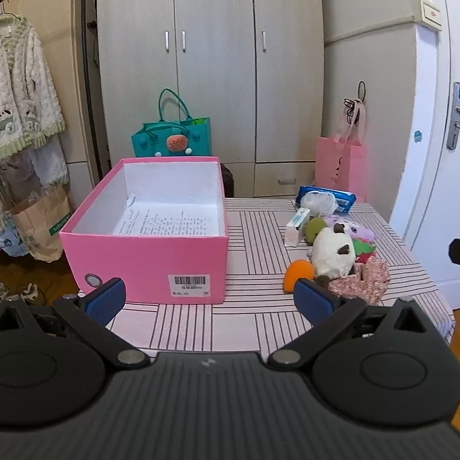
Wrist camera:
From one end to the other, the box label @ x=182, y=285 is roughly 5.0 centimetres.
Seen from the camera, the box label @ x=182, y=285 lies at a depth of 31.8 centimetres.
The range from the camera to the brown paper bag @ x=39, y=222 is 110.2 centimetres.
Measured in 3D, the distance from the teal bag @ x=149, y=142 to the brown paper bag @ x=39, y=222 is 67.9 centimetres.
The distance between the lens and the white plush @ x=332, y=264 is 34.1 centimetres.
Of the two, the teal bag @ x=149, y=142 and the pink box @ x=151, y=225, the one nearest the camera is the pink box.
